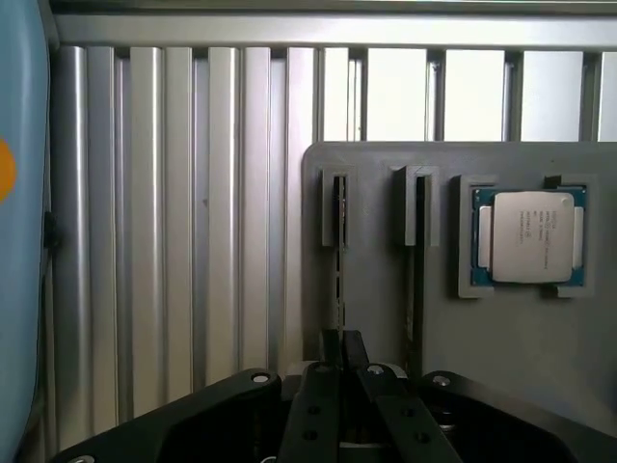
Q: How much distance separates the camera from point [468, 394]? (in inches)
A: 3.7
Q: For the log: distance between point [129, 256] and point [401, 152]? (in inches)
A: 5.9
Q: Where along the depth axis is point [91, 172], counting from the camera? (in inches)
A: 7.7
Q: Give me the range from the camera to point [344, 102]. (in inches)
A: 7.6
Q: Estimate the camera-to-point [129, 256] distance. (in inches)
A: 7.8
